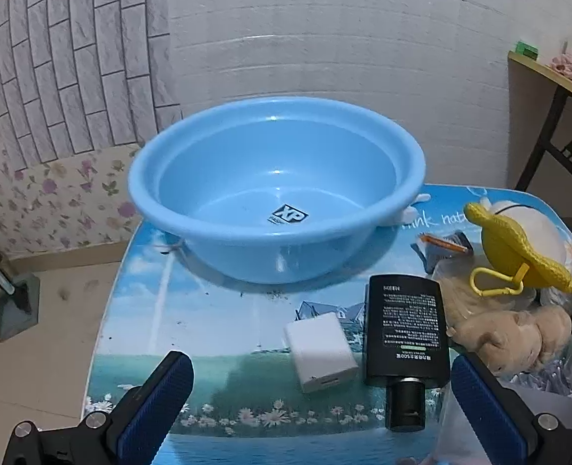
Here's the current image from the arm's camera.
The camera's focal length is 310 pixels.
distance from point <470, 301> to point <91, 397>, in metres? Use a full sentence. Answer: A string stretched from point <470, 301> to point <91, 397> would measure 0.309 m.
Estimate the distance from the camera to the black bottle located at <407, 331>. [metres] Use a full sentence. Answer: Along the camera's viewing axis, the black bottle located at <407, 331> is 0.190 m out.
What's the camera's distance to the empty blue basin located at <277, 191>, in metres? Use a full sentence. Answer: Along the camera's viewing axis, the empty blue basin located at <277, 191> is 0.353 m out.
